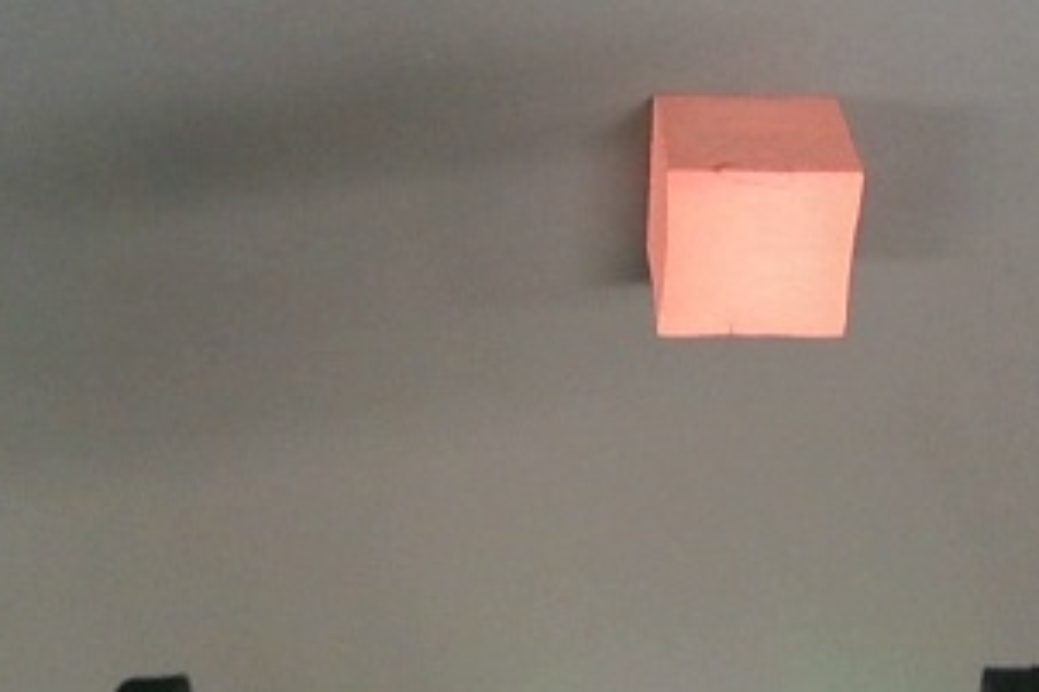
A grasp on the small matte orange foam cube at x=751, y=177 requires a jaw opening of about 2.4in.
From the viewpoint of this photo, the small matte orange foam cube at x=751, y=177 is 15.8in away.
